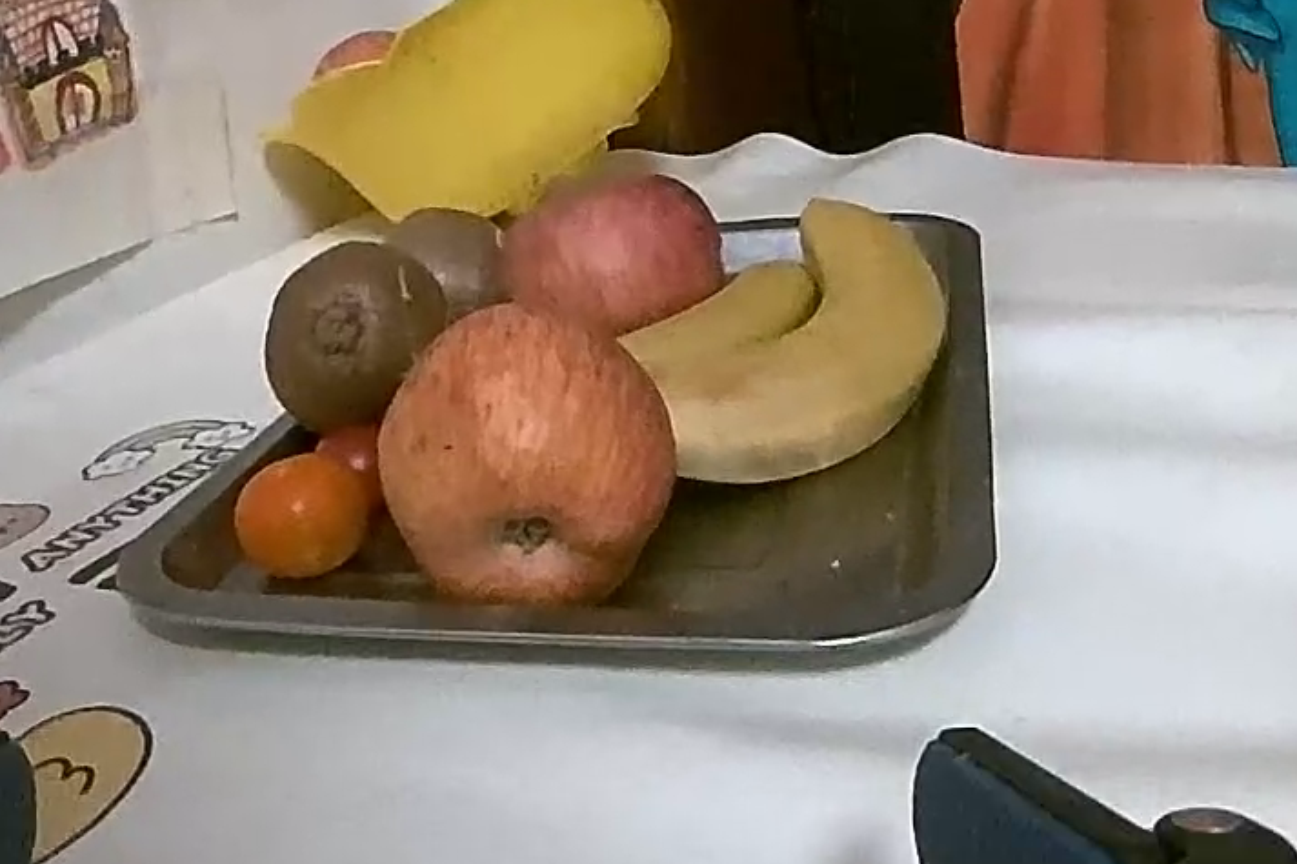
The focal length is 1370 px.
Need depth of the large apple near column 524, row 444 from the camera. 27.3 centimetres.
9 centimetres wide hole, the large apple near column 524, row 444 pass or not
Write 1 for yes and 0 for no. 1
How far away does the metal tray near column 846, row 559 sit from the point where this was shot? 30.2 centimetres.
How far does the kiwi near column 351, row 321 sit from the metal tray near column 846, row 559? 14.6 centimetres.
